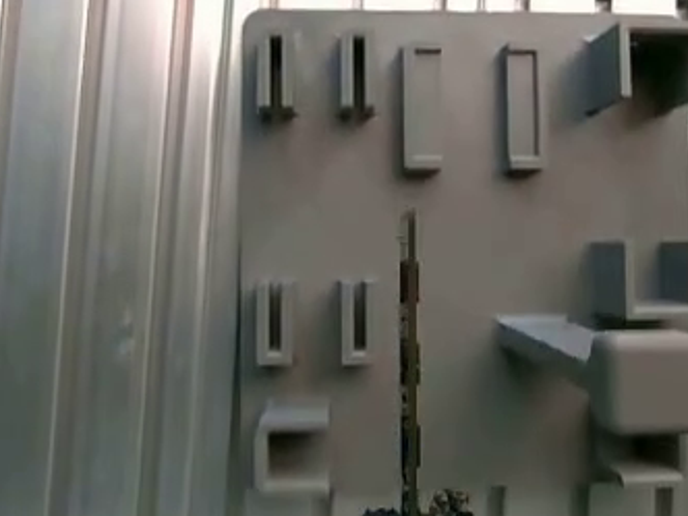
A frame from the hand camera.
Input: How far is pixel <423, 144> away from pixel <313, 452>? Use millimetres. Write numbers in words.
Output: One hundred forty-two millimetres.
Input: In this photo, does pixel <423, 144> lie less than 790 millimetres from the point the shot was taken from? Answer yes or no.
Output: Yes.
Input: What is the distance between the camera and pixel <386, 187>? Use millimetres. Write numbers in words.
Output: Three hundred seventy-one millimetres.
Input: Estimate the camera's range to pixel <459, 454>. Use millimetres. Write numbers in words.
Output: Three hundred seventy-six millimetres.
Input: Camera distance of pixel <56, 36>? Use millimetres. Write numbers in words.
Output: Three hundred seventy millimetres.
